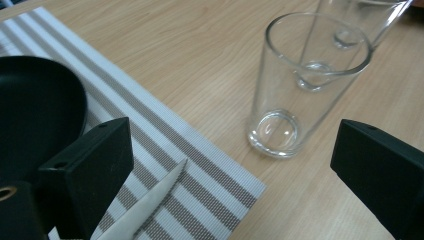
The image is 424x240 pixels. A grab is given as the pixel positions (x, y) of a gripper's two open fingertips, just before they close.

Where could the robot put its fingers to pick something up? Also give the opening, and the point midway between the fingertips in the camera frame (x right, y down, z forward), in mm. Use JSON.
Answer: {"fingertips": [[247, 55], [364, 94]], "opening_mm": 85, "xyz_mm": [64, -33, 155]}

